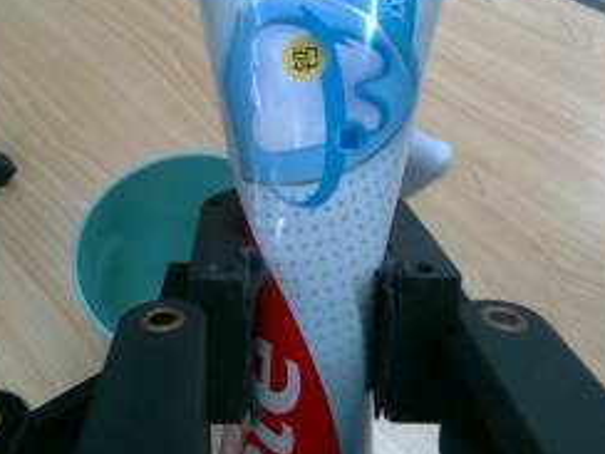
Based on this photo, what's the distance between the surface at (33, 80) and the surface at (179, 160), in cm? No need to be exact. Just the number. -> 24
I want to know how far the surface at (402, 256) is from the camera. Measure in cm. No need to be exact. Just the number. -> 8
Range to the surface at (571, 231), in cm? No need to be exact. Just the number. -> 33
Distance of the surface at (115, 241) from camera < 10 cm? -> no
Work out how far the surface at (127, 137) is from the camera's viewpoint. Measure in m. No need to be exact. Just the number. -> 0.35
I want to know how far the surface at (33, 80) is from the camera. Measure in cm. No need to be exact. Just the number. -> 38
